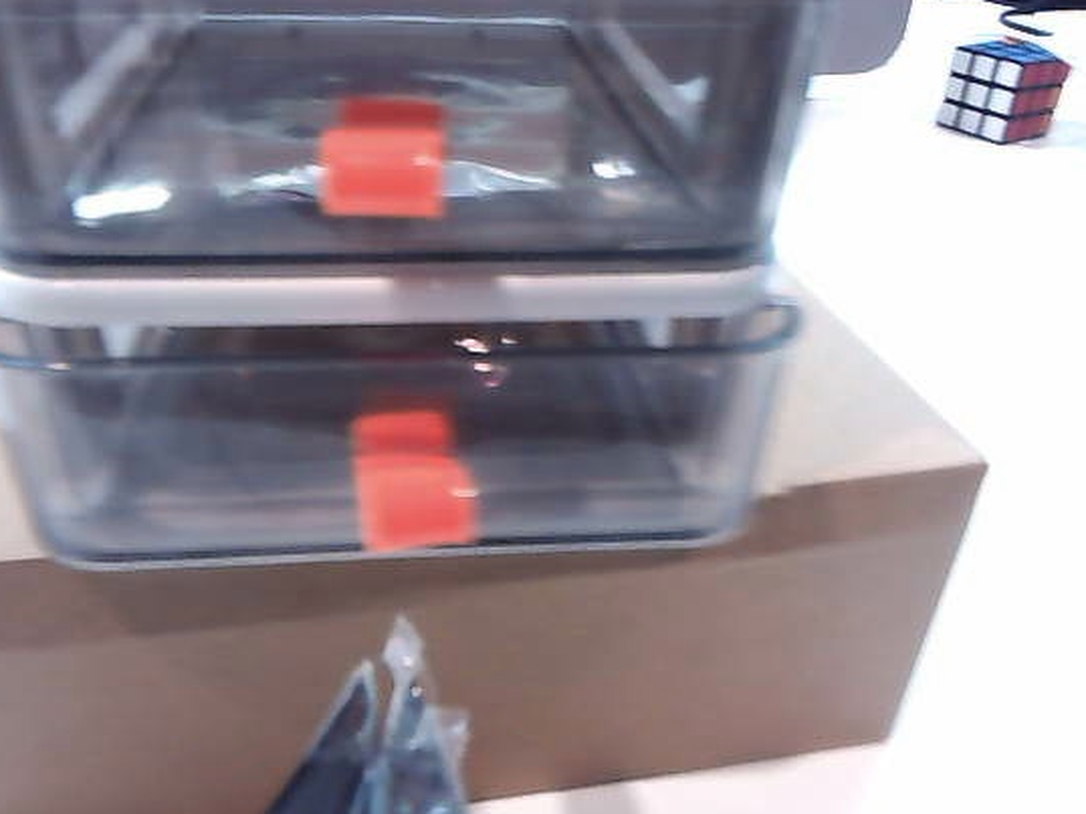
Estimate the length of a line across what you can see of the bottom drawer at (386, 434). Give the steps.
True size ~ 13.4 cm
Opposite edges: (6, 441), (761, 429)
Apparent size = sqrt((761 - 6)**2 + (441 - 429)**2) = 755 px
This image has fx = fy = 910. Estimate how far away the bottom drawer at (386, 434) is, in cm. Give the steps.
Depth = focal length * true size / apparent size = 910 * 13.4 / 755 = 16.2 cm
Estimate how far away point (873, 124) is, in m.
0.74
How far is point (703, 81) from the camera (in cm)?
13.7
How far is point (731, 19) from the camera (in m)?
0.13
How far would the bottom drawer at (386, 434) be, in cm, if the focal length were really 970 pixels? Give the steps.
Depth = focal length * true size / apparent size = 970 * 13.4 / 755 = 17.2 cm
